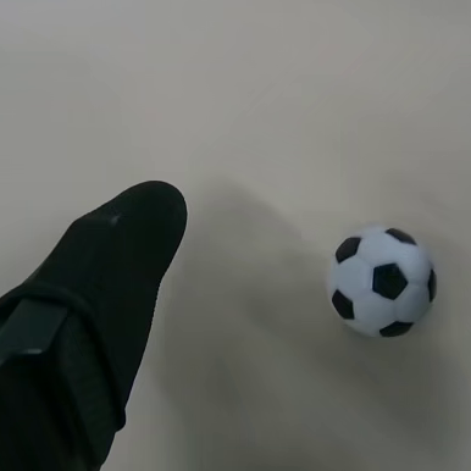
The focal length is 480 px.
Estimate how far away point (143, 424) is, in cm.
8.7
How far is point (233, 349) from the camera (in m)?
0.10
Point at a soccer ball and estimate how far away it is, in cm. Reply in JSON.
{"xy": [382, 280], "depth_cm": 10.0}
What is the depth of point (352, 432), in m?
0.09
